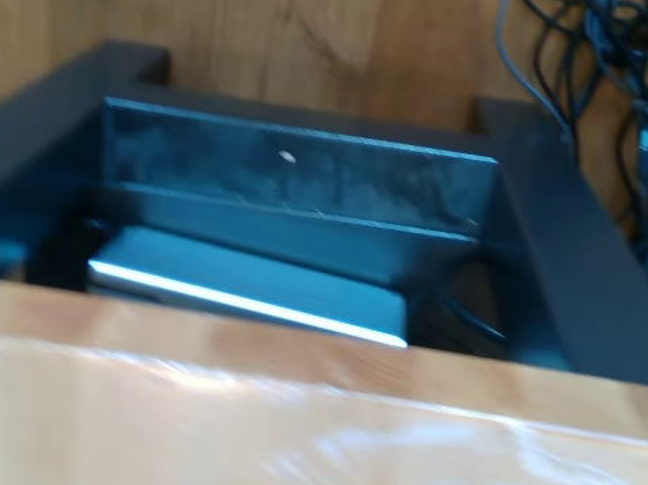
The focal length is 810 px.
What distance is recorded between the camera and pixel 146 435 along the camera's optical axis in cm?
32.4

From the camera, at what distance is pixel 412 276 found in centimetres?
78.3

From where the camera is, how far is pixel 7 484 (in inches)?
13.35

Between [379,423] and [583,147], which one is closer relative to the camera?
[379,423]

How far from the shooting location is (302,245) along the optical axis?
2.553 ft

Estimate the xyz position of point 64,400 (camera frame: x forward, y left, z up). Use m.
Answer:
(0.320, 0.103, -0.063)

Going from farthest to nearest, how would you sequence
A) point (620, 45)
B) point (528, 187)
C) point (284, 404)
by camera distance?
point (620, 45), point (528, 187), point (284, 404)

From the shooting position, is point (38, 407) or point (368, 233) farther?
point (368, 233)

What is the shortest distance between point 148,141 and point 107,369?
47.7 cm

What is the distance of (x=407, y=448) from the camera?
0.32 m

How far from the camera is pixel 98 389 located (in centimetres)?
31.7

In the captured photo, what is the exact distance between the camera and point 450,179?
75.3 cm

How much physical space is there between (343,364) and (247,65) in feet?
2.22

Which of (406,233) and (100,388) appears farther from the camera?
(406,233)

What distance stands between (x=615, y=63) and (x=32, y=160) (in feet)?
2.00

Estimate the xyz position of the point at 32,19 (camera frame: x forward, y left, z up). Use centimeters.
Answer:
(94.4, 33.4, 25.6)

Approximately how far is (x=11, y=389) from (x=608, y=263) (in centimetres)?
43.5

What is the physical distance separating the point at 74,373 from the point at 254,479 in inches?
3.29

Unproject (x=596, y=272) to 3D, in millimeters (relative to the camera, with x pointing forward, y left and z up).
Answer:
(584, -194, -22)

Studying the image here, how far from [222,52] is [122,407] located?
684 millimetres

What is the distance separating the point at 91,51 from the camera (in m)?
0.90

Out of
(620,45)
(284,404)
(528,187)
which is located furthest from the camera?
(620,45)

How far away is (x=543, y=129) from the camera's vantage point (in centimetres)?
86.3
